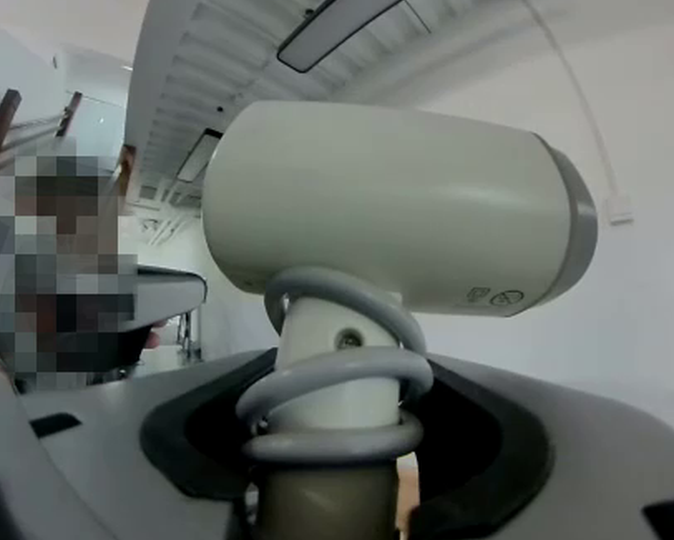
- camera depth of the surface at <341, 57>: 121.5 centimeters
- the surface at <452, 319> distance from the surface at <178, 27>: 182.8 centimeters
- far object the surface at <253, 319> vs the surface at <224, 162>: the surface at <253, 319>
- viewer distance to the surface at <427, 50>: 97.2 centimeters
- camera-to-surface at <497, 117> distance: 76.1 centimeters
